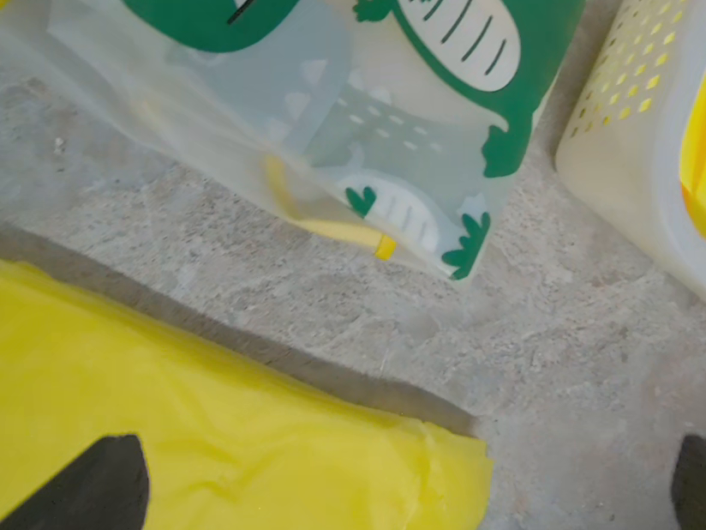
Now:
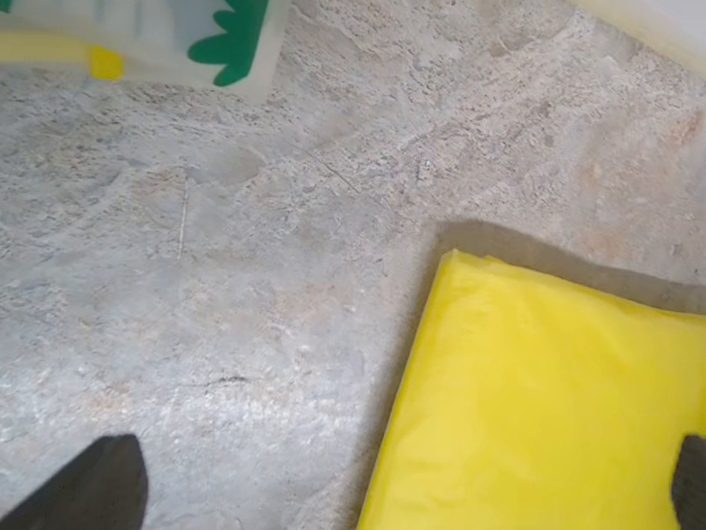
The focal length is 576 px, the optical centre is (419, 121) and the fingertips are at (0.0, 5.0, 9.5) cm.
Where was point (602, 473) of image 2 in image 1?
out of view
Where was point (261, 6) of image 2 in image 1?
[482, 236]
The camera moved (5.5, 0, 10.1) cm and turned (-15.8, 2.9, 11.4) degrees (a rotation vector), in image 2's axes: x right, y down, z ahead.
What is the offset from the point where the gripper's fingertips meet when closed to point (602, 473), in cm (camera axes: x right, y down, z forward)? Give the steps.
In image 1: out of view, so can't triangulate
Depth ≈ 27.1 cm
Right of the camera ≈ 8.7 cm
Down from the camera ≈ 15.5 cm
Offset = (right, down, depth) - fingertips = (8.7, 15.5, 27.1) - (0.0, 5.0, 9.5) = (8.7, 10.5, 17.6) cm
Between the fingers? no
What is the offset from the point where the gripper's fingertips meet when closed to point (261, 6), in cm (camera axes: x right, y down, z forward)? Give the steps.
In image 1: (482, 236)
Lens distortion: small
With the camera's turn undone = (482, 236) rotated by (15.8, -2.9, -11.4) degrees = (457, 65)
Disparity in x = 457 - 261 = 196 px
Pixels from centre = 457 - 419 = 38 px
Depth = (focal length · move right - pixels from centre · move ahead) / disparity = (576 · 5.5 - 38 · 10.1) / 196 = (3168 - 383.8) / 196 = 2784.2 / 196 = 14.2 cm
Right of the camera = (x - centre x) · depth / focal length = (261 - 419) · 14.2 / 576 = -3.9 cm
Down from the camera = (y - centre y) · depth / focal length = (6 - 121) · 14.2 / 576 = -2.8 cm
Offset = (right, down, depth) - fingertips = (-3.9, -2.8, 14.2) - (0.0, 5.0, 9.5) = (-3.9, -7.8, 4.7) cm
Between the fingers? no
